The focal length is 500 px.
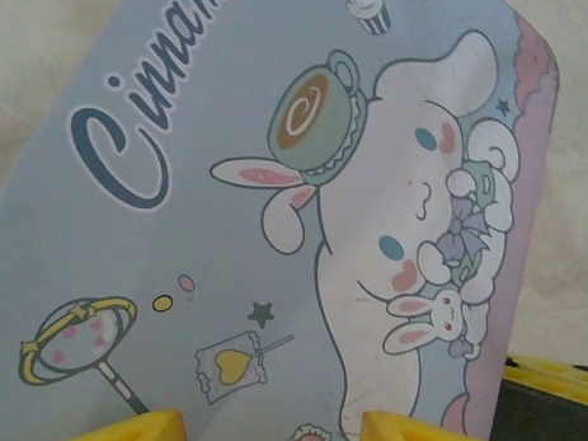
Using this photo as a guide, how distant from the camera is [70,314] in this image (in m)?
0.087

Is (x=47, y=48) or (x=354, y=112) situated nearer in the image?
(x=354, y=112)

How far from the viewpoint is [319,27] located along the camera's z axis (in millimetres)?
126

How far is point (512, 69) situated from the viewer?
16.1 cm

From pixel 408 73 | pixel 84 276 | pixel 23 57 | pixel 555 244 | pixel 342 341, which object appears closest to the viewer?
pixel 84 276

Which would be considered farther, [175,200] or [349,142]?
[349,142]

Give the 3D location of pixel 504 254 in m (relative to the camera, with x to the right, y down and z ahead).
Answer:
(0.060, 0.010, 0.145)

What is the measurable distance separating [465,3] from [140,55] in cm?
10.4

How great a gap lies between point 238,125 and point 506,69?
0.312 ft

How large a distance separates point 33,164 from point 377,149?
0.080m

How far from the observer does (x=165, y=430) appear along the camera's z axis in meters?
0.078

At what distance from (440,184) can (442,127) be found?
0.054 ft

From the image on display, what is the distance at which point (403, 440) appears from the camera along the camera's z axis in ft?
0.250

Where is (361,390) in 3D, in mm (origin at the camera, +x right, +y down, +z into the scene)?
(15, 39, 113)

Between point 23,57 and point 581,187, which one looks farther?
point 581,187

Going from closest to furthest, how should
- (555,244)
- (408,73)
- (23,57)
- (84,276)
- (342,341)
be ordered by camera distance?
(84,276)
(342,341)
(408,73)
(23,57)
(555,244)

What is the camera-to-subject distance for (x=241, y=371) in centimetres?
10.1

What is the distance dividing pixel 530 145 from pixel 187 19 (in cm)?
11.0

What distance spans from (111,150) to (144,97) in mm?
13

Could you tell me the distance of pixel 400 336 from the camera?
0.398 ft

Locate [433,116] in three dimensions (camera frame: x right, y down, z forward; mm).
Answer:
(38, -28, 141)

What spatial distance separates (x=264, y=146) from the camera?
0.369ft

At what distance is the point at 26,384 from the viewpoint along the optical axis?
0.266 feet
